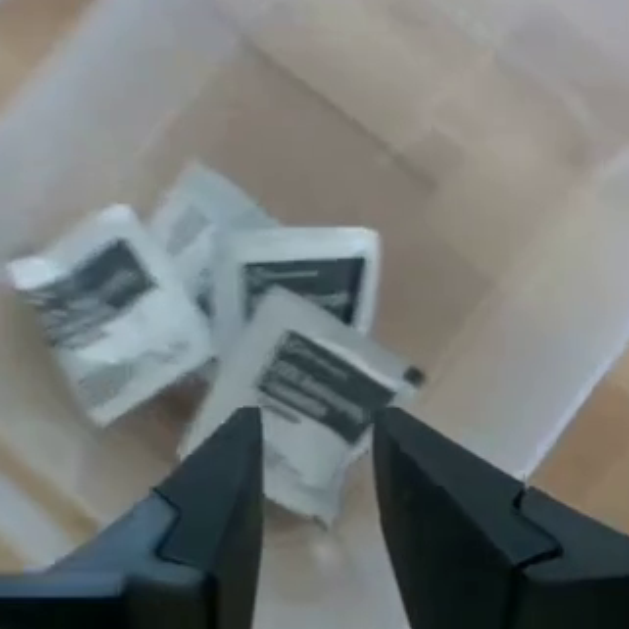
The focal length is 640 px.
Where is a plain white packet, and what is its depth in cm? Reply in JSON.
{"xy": [306, 259], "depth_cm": 18.2}
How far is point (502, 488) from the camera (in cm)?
7.6
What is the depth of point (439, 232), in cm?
20.2
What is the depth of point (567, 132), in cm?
20.5
